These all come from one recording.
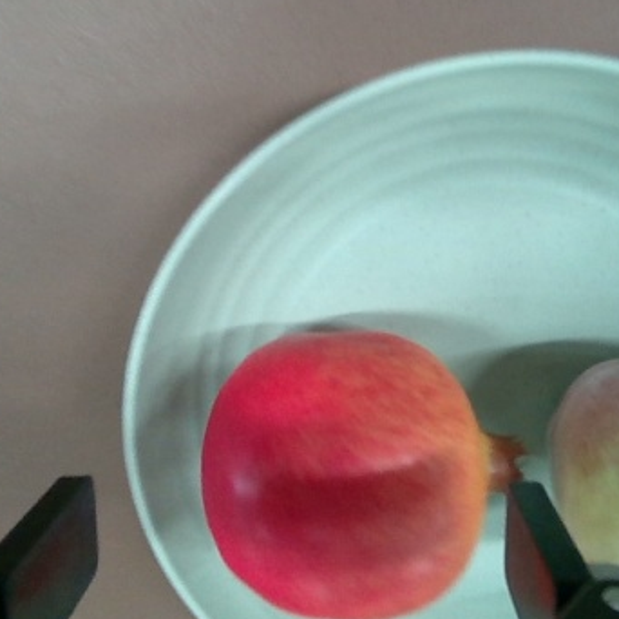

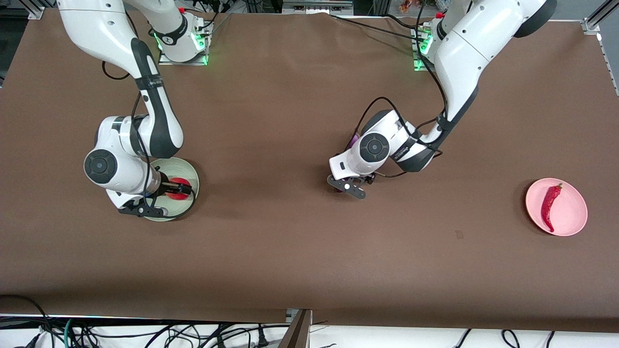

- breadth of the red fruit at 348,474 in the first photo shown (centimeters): 8
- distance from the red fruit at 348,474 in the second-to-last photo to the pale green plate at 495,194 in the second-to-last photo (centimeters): 10
